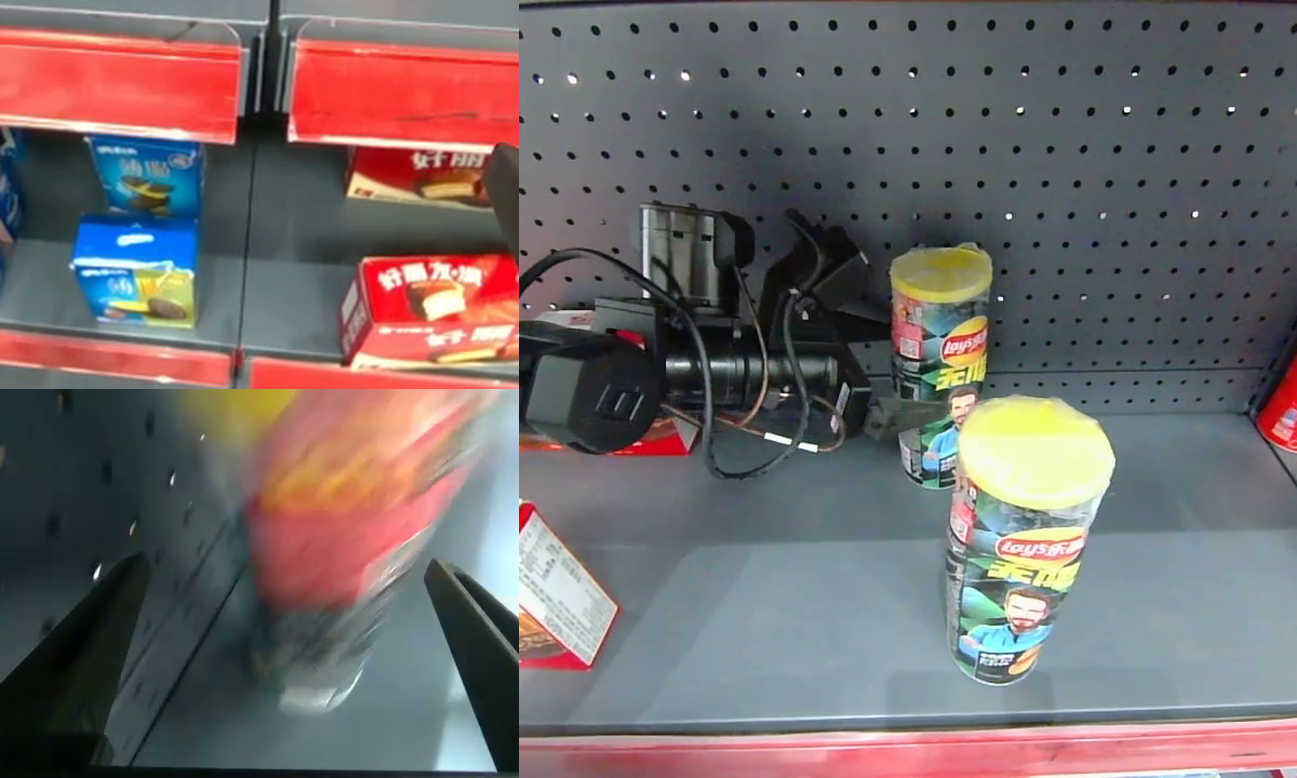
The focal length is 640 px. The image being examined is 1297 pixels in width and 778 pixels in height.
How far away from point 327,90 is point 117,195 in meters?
0.400

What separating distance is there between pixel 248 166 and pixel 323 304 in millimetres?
178

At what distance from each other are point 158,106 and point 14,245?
43.8 cm

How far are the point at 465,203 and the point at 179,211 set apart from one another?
1.010 feet

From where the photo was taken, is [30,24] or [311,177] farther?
[311,177]

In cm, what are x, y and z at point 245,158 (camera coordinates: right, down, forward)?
(-1.7, -4.1, 72.4)

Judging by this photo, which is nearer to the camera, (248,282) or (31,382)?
(248,282)

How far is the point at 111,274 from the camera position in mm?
526

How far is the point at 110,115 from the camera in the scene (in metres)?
0.265

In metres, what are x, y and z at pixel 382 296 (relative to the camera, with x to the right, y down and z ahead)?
(0.099, 0.084, 0.536)

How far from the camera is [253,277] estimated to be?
0.657m

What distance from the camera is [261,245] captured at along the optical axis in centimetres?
67.4

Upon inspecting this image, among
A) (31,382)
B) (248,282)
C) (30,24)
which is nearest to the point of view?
(30,24)

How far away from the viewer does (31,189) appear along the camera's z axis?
2.207ft

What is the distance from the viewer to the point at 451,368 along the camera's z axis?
2.018 ft

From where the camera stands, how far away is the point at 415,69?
25.8 cm

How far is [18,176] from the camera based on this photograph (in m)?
0.662

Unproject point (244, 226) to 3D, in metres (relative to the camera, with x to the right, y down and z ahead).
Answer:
(-0.018, 0.034, 0.684)

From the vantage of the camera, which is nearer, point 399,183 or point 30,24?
point 30,24

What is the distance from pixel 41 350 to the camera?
61.9 centimetres

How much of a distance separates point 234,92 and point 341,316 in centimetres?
40.9

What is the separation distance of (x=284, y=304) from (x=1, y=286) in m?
0.284

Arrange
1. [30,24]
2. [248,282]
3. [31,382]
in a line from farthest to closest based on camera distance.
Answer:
[31,382] > [248,282] > [30,24]
